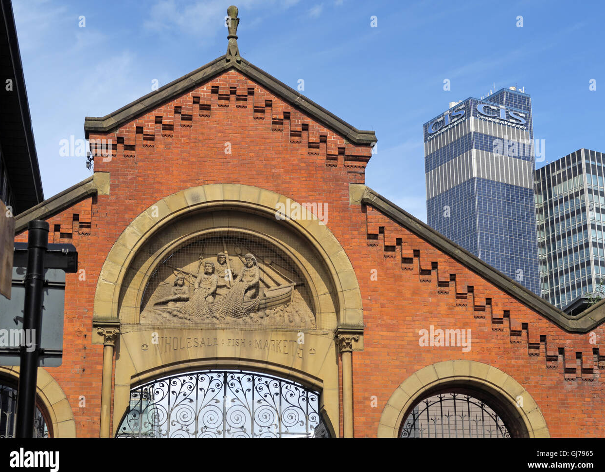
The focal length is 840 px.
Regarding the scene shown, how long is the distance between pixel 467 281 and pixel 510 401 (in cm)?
252

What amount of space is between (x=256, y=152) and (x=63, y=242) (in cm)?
437

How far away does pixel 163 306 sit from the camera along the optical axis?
1711 centimetres

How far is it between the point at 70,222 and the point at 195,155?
2.92 metres

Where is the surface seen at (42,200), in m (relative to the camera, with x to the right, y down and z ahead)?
(-8.91, -1.22, 28.82)

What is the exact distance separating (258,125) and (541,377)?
7.85m

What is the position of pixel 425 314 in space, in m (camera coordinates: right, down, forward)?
(2.50, 1.60, 17.13)

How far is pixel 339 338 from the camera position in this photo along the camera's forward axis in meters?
16.8

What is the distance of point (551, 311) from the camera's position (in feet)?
56.5

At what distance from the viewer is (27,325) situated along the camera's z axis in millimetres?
6787

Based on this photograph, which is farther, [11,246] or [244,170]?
[244,170]

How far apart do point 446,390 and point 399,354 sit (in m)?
1.31

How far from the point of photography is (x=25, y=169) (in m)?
25.0

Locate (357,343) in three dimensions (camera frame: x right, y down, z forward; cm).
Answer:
(109, 213, 1677)

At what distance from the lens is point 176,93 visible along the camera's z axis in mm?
17790

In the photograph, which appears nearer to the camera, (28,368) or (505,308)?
(28,368)

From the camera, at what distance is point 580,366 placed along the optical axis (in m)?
17.1

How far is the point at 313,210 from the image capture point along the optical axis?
1764cm

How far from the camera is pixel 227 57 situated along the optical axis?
717 inches

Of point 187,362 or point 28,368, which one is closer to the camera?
point 28,368

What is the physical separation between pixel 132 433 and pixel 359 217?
20.7 feet
